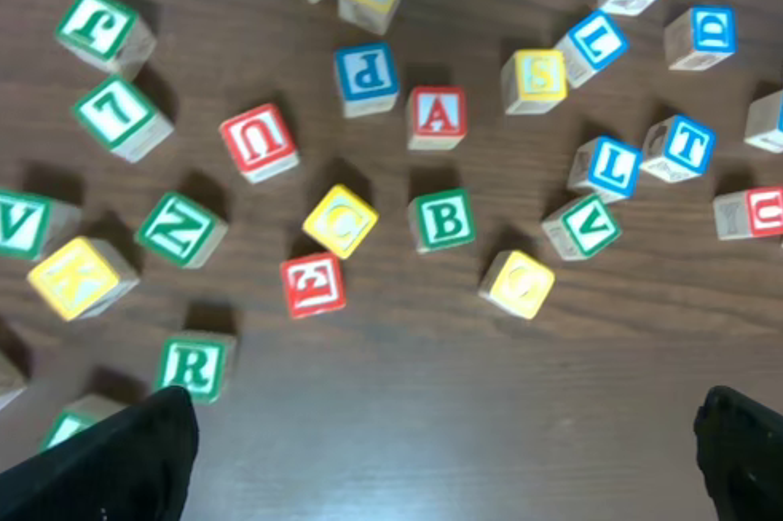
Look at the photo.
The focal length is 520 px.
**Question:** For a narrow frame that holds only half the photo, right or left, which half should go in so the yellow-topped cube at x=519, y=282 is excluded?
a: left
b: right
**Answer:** a

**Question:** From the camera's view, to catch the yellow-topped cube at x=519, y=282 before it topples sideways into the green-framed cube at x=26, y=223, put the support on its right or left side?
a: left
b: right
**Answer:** a

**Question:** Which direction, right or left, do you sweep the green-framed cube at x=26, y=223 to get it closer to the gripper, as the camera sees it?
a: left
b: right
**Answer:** b

